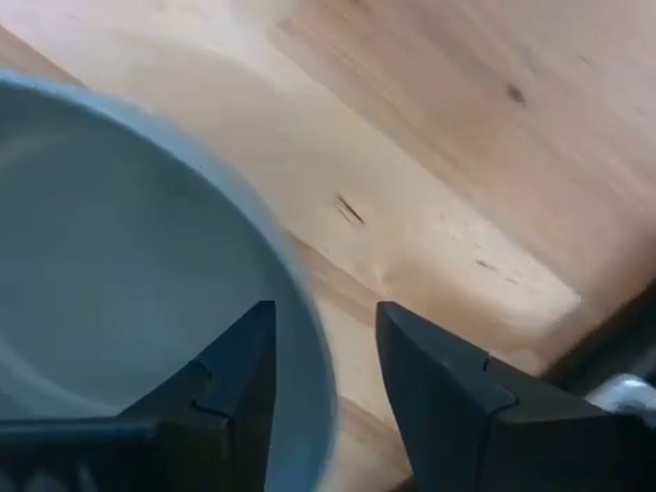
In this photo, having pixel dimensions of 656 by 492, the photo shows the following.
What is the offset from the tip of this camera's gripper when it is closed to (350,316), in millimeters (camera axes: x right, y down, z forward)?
(6, 7, 53)

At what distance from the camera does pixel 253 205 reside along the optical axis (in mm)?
145

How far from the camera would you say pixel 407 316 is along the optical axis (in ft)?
0.323

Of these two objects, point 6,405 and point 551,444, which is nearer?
point 551,444

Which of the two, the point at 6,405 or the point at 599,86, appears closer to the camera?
the point at 599,86

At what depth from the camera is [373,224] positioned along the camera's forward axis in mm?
149

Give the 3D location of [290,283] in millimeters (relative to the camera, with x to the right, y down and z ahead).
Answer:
(-13, 13, 154)

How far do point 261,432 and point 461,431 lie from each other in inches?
1.37

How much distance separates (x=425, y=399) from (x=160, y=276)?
10.7 centimetres

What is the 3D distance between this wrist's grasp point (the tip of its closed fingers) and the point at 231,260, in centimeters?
5.6

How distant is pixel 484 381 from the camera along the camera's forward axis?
0.070 m

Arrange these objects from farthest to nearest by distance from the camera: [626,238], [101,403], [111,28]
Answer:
[101,403] > [626,238] > [111,28]

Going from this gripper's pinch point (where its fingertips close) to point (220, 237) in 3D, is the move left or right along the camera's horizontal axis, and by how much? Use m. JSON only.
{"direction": "left", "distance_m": 0.039}

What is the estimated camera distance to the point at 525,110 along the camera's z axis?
13.6cm

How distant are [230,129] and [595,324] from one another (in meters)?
0.143

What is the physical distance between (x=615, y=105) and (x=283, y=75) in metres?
0.098

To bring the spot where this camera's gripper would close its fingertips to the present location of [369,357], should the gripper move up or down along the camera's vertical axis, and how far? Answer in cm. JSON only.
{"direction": "down", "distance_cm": 2.4}

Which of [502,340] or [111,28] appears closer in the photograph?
[111,28]

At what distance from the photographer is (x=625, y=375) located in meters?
0.152

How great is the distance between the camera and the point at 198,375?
66 mm

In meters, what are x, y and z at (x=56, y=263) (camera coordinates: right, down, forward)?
(-0.096, 0.006, 0.151)

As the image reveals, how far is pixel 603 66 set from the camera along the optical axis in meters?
0.131

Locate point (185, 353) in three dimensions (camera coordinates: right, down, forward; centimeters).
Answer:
(-5.4, 4.0, 16.5)

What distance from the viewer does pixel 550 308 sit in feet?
0.529

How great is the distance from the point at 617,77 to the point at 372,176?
0.074 meters

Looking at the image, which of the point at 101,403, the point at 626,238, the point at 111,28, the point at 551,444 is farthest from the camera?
the point at 101,403

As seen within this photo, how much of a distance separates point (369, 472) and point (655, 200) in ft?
0.481
